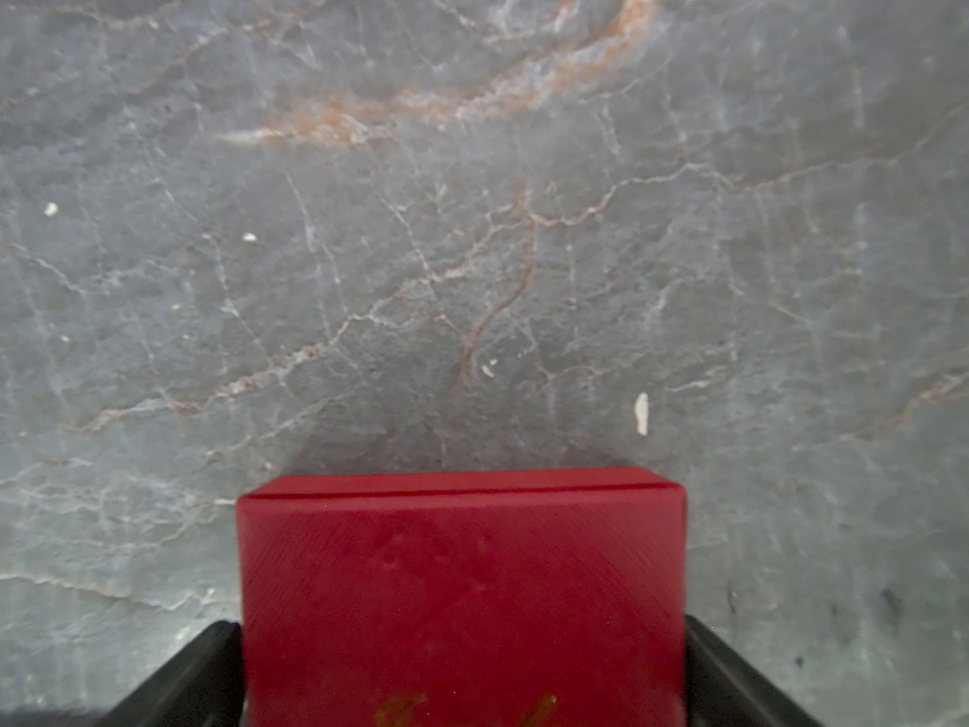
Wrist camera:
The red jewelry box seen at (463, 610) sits 0.02 m from the gripper's fingertips.
